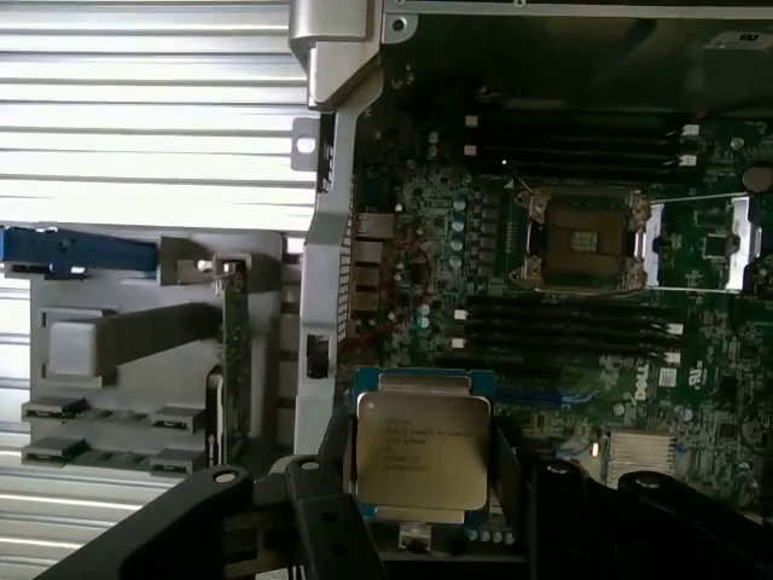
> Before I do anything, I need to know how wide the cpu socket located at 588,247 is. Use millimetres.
86 mm
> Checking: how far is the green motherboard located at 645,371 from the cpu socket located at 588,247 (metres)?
I get 0.102 m.
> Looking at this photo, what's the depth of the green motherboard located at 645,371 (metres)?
Maybe 0.349 m.
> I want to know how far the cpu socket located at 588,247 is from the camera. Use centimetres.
That's 34.4 cm.
